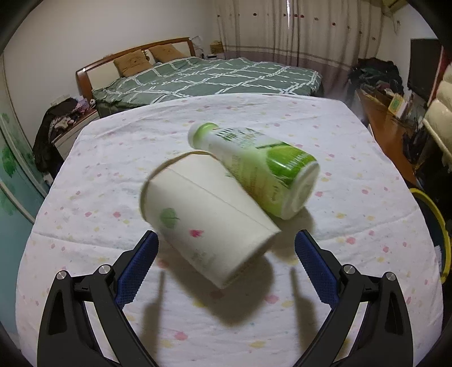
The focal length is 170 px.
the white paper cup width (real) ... 6.1 cm
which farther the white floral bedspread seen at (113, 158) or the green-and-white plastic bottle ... the white floral bedspread
